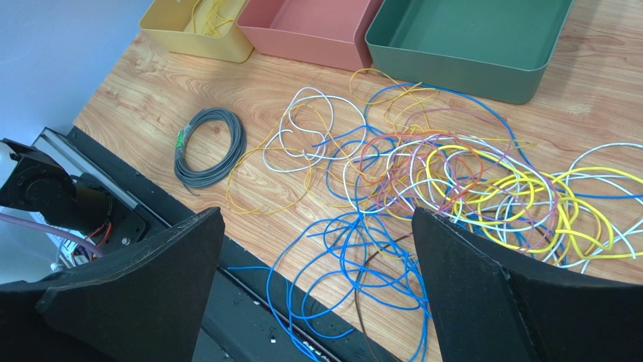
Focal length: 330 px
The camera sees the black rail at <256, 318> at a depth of three hundred fifty-seven millimetres.
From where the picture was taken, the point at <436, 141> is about three hundred forty-three millimetres away.
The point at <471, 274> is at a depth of ninety-two millimetres.
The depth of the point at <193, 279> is one hundred sixteen millimetres.
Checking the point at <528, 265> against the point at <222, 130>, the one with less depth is the point at <528, 265>.
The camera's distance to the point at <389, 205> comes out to three hundred thirty-two millimetres.
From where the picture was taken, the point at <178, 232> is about one hundred eleven millimetres away.
